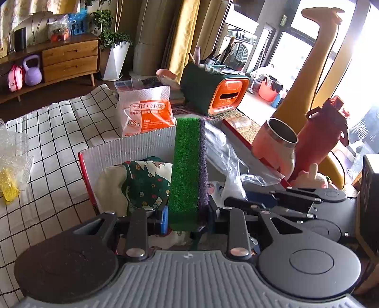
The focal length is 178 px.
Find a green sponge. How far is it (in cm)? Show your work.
Location: (187, 173)
Endpoints: (171, 175), (207, 175)
Apparent span = 207 − 171 = 36 px
True span ≈ 2.8 cm
Depth = focal length × true span / apparent span = 178 × 2.8 / 36 = 13.8 cm
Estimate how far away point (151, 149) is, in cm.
29.5
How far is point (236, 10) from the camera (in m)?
1.27
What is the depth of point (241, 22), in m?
1.44
